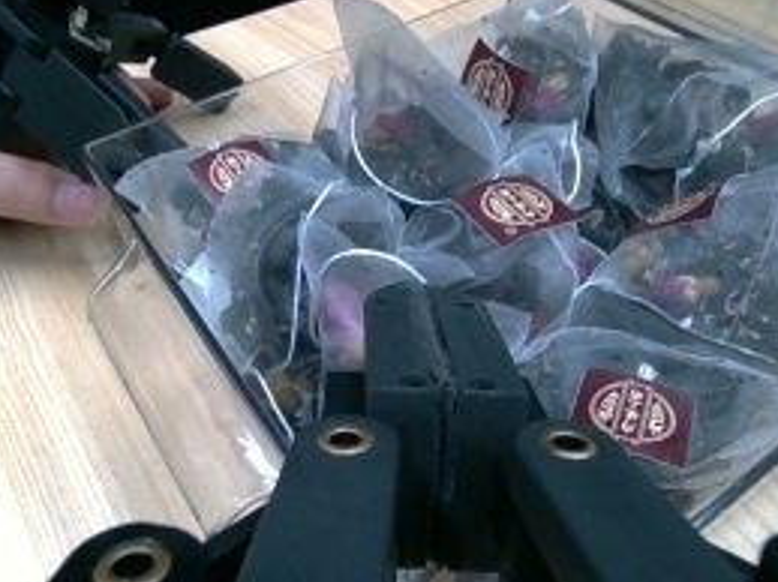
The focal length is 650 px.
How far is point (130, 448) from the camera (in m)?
0.215
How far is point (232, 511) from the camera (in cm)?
19.8
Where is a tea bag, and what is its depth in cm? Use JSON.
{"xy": [431, 136], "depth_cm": 15.0}
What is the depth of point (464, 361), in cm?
8.9
